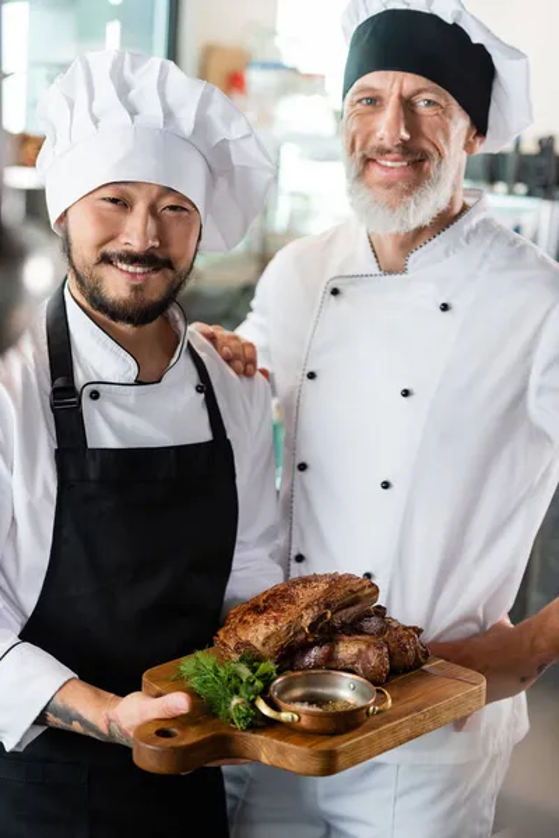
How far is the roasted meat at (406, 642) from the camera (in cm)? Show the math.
Edges: (396, 620), (396, 674)
Physical size ≈ 8.9 cm
Size in the image = 674 − 620 = 54 px
Focal length ≈ 1120 px
Depth = focal length × physical size / size in the image = 1120 × 8.9 / 54 = 184.6 cm
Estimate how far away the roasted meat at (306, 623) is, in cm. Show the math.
Edges: (220, 653), (370, 579)
Physical size ≈ 26.9 cm
Size in the image = √((370 − 220)² + (653 − 579)²) = 167 px
Depth = focal length × physical size / size in the image = 1120 × 26.9 / 167 = 180.4 cm
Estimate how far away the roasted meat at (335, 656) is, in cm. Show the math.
Edges: (295, 655), (389, 672)
Physical size ≈ 15.0 cm
Size in the image = √((389 − 295)² + (672 − 655)²) = 96 px
Depth = focal length × physical size / size in the image = 1120 × 15.0 / 96 = 175.0 cm
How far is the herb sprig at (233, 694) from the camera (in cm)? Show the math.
Edges: (179, 665), (271, 683)
Physical size ≈ 13.7 cm
Size in the image = √((271 − 179)² + (683 − 665)²) = 94 px
Depth = focal length × physical size / size in the image = 1120 × 13.7 / 94 = 163.2 cm
